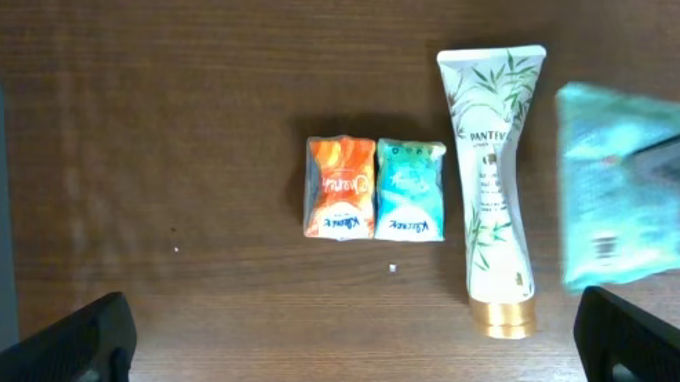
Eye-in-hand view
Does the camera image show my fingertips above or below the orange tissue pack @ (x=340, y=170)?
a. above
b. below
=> b
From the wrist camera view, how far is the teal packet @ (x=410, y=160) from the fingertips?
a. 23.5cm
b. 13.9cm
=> a
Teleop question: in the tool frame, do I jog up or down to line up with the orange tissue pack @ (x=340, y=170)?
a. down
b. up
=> a
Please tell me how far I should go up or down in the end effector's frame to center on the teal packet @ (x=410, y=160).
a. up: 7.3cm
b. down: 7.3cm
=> b
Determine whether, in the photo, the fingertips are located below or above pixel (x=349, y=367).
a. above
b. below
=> a
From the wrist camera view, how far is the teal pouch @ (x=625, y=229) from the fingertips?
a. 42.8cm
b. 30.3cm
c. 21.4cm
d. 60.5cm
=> b
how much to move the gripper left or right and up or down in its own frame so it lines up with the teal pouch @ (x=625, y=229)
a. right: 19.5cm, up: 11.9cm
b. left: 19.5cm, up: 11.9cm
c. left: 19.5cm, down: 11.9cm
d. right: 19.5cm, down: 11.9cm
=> d
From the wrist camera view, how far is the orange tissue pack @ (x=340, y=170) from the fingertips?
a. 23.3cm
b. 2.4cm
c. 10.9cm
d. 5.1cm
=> a
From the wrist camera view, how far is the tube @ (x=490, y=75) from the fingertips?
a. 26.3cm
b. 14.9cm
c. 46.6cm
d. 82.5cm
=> a
